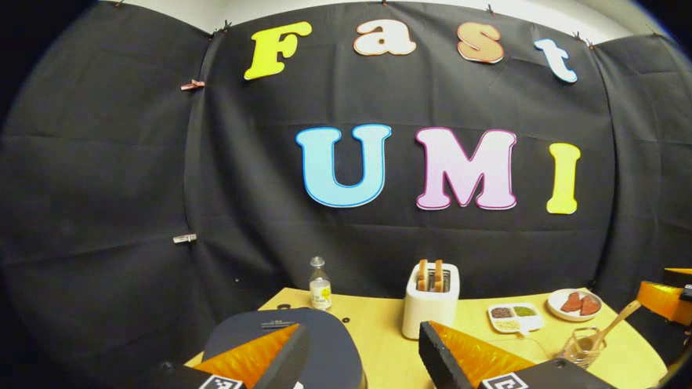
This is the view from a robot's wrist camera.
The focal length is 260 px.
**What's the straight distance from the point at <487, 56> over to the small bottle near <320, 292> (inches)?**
42.1

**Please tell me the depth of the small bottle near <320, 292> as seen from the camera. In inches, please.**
25.9

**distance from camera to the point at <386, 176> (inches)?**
31.8

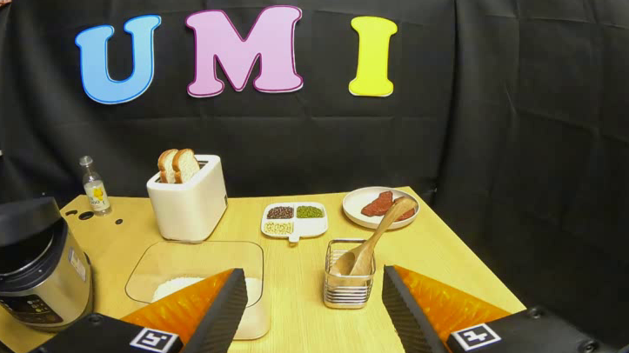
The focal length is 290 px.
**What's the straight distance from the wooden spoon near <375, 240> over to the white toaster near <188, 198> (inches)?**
14.9

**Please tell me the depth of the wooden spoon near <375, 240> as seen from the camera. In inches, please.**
16.1

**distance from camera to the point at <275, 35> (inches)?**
29.0

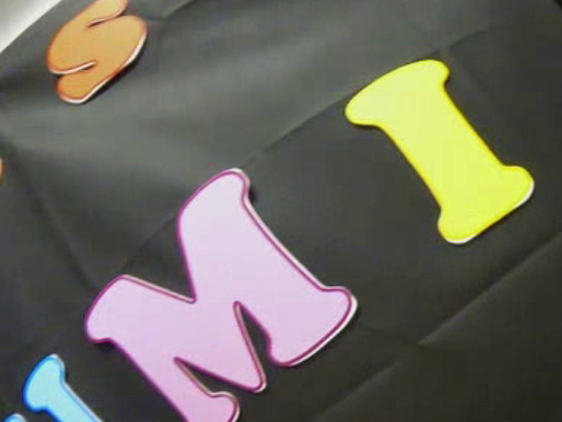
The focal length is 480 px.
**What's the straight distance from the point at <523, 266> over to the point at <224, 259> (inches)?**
17.5

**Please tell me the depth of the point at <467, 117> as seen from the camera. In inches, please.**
27.2

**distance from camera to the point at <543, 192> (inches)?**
25.2

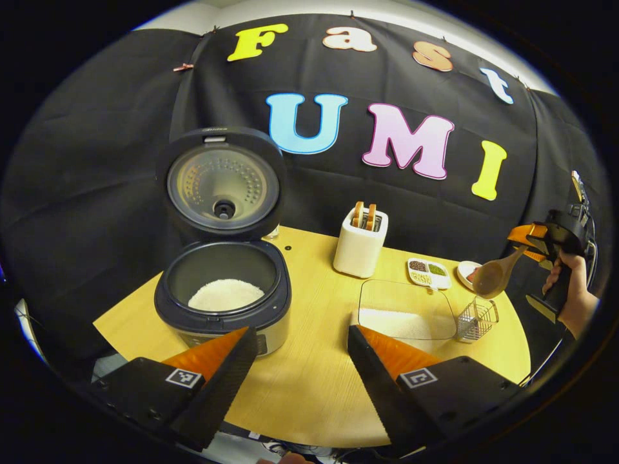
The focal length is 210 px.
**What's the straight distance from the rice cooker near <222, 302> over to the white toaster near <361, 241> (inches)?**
14.4

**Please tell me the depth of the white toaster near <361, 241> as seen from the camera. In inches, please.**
20.4

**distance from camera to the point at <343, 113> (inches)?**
26.2

